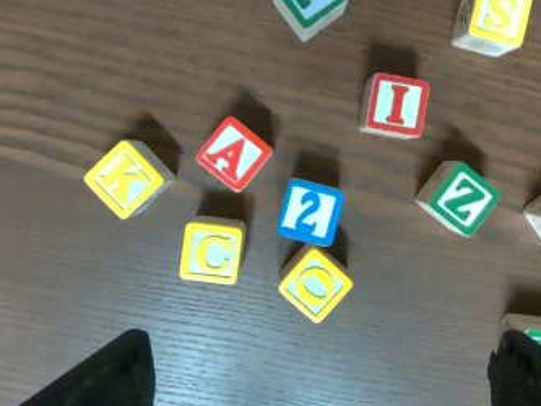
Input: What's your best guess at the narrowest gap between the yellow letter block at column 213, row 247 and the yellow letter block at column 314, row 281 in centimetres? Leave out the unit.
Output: 2
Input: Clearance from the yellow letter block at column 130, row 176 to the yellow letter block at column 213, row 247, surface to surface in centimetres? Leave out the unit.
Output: 2
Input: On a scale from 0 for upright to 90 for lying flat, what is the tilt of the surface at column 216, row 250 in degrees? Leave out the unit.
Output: 89
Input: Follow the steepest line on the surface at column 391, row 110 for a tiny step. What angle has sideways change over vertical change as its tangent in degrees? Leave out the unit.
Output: 89
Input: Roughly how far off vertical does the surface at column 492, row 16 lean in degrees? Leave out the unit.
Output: 90
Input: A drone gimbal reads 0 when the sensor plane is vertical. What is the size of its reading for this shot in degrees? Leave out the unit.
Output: 85
